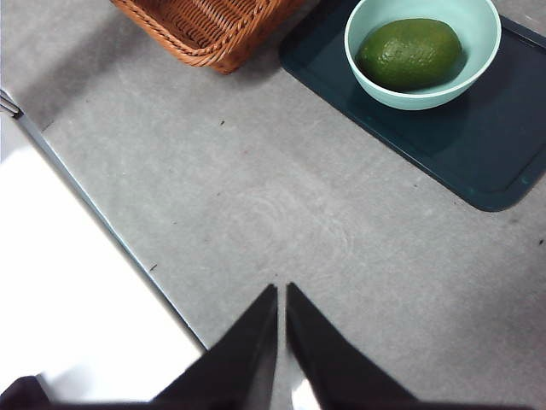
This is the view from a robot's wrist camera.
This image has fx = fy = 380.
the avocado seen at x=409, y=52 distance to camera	12.4 in.
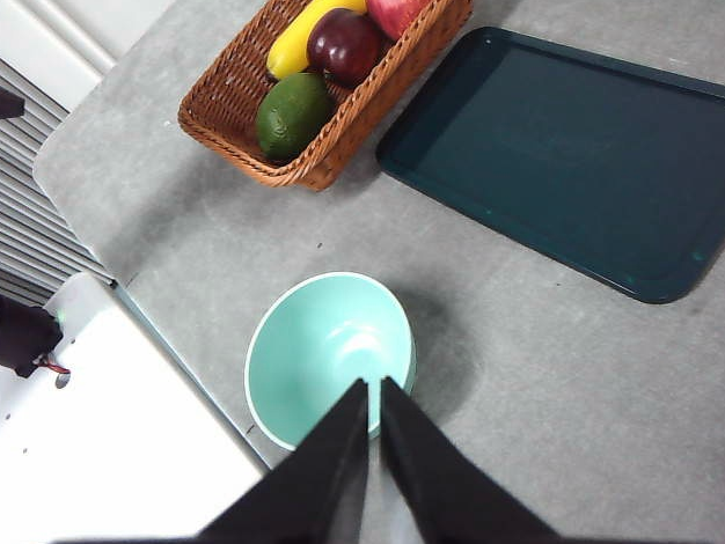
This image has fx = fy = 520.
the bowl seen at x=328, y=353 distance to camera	15.5 in.
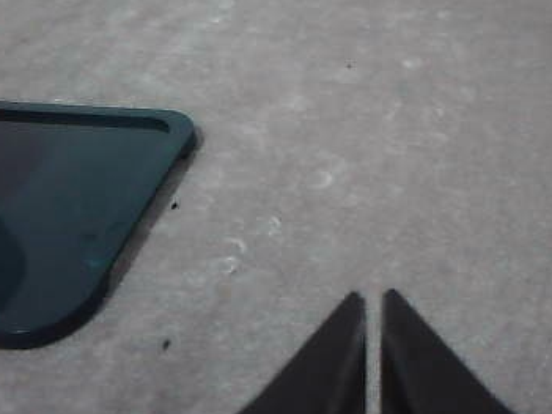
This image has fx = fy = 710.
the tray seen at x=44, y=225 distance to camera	13.2 in.
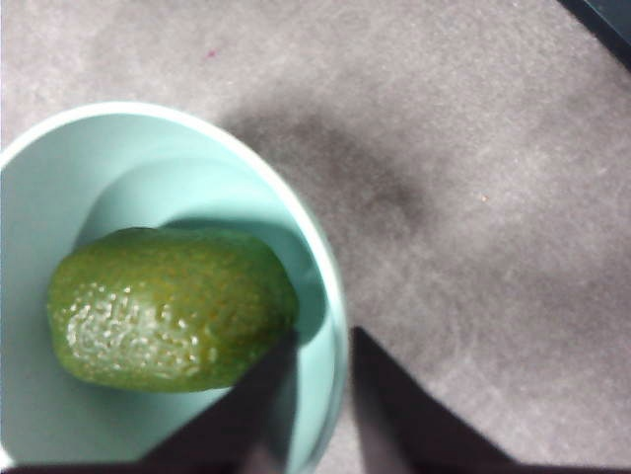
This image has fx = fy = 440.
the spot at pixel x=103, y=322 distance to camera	4.7 in.
